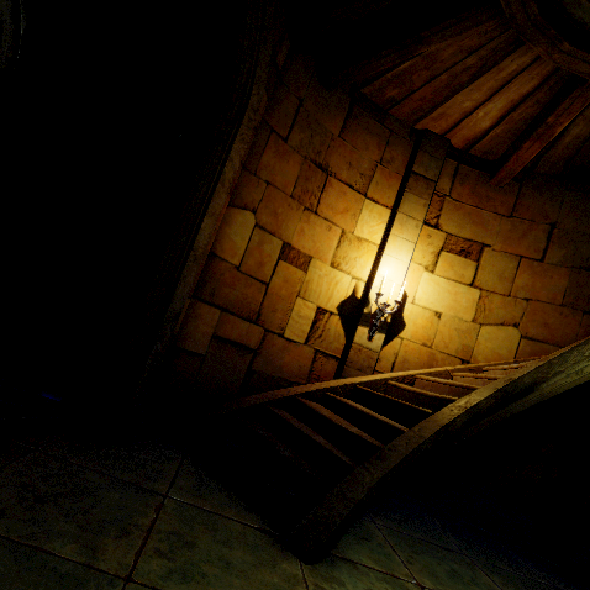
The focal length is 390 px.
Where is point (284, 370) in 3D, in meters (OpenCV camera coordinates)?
(-0.17, 1.14, 5.91)

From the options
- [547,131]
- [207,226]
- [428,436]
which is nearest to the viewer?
[428,436]

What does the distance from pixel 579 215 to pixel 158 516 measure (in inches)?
286

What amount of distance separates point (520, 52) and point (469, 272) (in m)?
3.07

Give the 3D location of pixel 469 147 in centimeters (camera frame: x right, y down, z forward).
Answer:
(288, -245, 686)

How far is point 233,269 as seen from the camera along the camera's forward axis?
5.27 metres

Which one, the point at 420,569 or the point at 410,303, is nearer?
the point at 420,569

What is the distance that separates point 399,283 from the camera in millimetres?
6426

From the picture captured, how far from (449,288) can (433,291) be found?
268mm

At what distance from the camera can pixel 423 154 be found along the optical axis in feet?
21.9

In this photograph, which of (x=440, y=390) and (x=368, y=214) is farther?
(x=368, y=214)

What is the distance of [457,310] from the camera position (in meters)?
6.61

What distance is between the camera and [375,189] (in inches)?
258

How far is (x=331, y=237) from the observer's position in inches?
245

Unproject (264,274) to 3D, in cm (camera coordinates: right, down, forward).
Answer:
(-45, -29, 562)

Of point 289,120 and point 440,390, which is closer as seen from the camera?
point 440,390

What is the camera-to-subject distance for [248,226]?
17.5 ft

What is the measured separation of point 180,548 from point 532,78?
248 inches

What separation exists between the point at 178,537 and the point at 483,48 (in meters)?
6.04

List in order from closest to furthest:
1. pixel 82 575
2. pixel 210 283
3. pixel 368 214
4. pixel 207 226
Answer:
pixel 82 575
pixel 207 226
pixel 210 283
pixel 368 214

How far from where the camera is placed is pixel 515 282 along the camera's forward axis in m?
6.61

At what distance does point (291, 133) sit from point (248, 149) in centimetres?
84

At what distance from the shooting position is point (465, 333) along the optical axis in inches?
258
